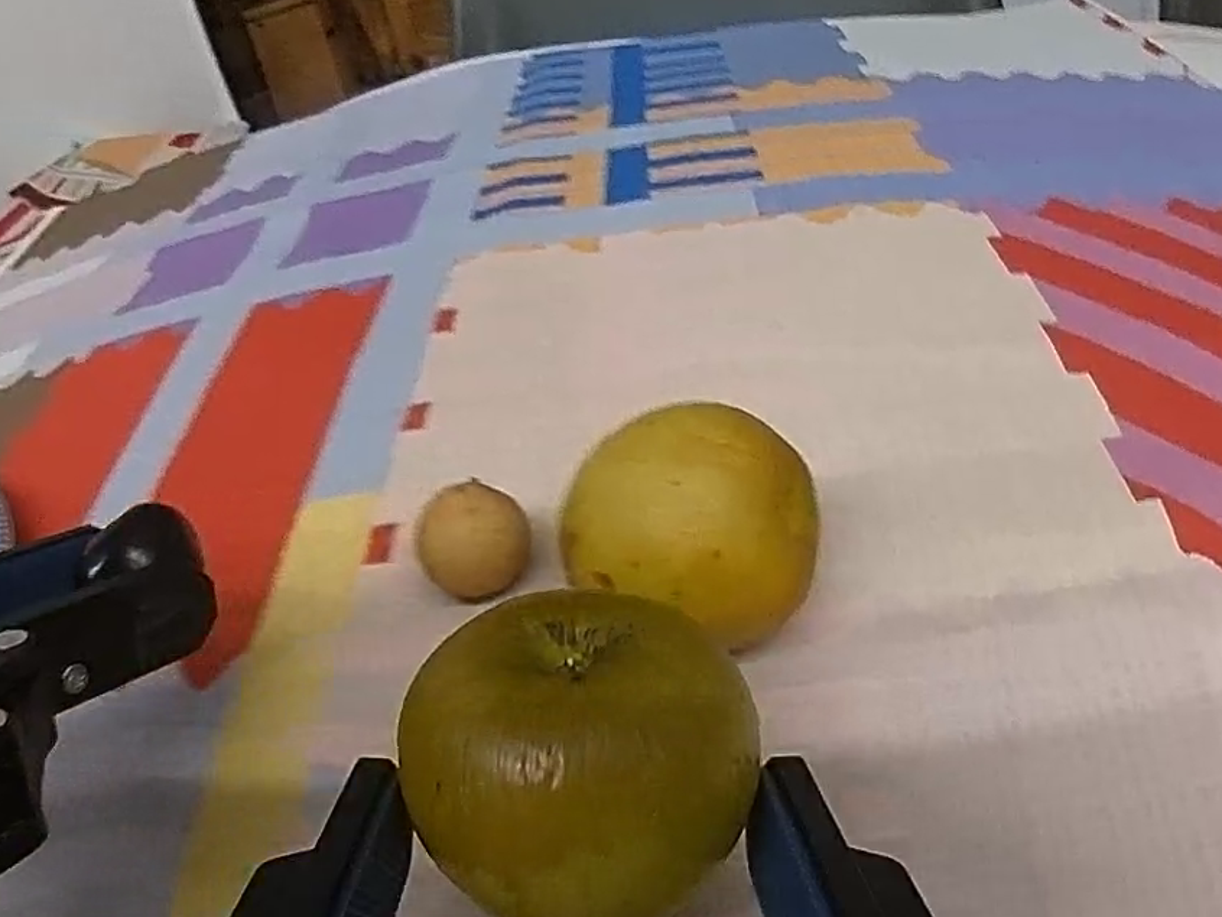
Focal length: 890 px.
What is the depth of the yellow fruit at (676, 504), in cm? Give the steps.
True size ≈ 4.6 cm
Edge pixels: (581, 466), (815, 561)
Size in the image = √((815 − 581)² + (561 − 466)²) = 253 px
Depth = focal length × true size ÷ size in the image = 890 × 4.6 ÷ 253 = 16.2 cm
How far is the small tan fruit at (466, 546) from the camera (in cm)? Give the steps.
True size ≈ 2.5 cm
Edge pixels: (432, 581), (513, 500)
Size in the image = √((513 − 432)² + (581 − 500)²) = 115 px
Depth = focal length × true size ÷ size in the image = 890 × 2.5 ÷ 115 = 19.3 cm
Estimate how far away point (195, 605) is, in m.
0.162
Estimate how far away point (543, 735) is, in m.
0.103
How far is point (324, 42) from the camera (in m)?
1.097
